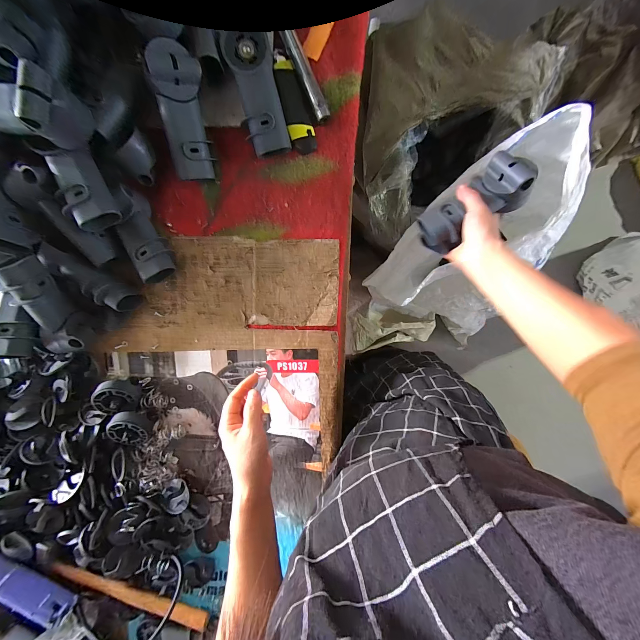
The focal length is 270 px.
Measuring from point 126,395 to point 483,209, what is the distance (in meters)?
0.619

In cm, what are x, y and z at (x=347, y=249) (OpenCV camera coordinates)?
(4.7, -12.0, 46.1)

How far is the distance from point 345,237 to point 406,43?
1.555 feet

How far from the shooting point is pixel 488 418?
0.348 m

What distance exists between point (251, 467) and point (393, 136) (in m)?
0.646

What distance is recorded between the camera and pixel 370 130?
22.58 inches

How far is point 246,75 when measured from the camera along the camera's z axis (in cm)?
38.6

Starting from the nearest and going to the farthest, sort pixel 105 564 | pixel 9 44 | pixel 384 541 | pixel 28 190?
pixel 384 541
pixel 9 44
pixel 28 190
pixel 105 564

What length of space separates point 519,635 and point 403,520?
0.070m

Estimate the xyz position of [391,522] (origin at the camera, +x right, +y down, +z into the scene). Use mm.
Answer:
(48, 137, 182)

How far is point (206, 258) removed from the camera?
0.453 meters

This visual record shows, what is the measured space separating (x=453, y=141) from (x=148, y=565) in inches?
41.93

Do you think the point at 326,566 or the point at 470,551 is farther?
the point at 326,566

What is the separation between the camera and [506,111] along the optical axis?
560mm

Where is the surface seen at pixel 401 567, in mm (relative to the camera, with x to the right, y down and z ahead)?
(48, 146, 159)

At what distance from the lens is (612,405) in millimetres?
211

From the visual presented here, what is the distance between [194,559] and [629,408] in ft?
2.148

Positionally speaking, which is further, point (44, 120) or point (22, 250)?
point (22, 250)

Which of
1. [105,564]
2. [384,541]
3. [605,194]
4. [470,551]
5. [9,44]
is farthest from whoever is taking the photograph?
[605,194]

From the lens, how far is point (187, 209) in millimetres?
454

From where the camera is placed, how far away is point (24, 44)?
0.316 metres

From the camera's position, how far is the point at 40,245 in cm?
40.9
